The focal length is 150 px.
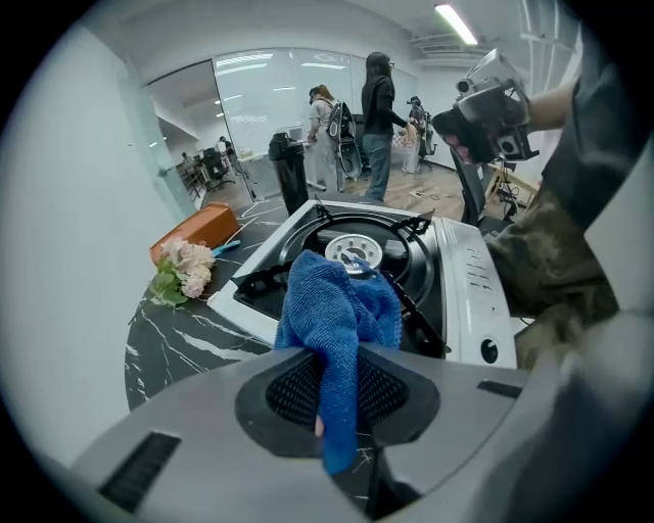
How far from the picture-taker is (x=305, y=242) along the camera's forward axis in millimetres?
199

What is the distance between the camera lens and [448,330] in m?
0.108

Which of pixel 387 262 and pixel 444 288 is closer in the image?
pixel 444 288

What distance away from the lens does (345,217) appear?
228 mm

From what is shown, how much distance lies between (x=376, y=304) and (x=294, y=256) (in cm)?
11.1

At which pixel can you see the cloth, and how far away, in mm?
(338,312), 96 mm

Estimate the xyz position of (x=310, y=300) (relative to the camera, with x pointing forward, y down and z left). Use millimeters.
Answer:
(99, 25, 13)

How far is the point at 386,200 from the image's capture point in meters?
2.022

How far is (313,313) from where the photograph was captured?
97 mm

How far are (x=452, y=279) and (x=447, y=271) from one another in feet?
0.039

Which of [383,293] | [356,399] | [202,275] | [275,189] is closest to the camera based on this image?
[356,399]

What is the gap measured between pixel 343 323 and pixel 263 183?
228.9 cm

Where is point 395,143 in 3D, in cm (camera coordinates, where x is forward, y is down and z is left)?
(248.1, -239.9, -131.2)

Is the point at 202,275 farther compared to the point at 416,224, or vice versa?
the point at 202,275

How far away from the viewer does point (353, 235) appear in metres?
0.203

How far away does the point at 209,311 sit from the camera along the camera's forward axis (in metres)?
0.234

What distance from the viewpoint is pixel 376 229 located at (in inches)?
8.27

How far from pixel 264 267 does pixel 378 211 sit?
0.644ft
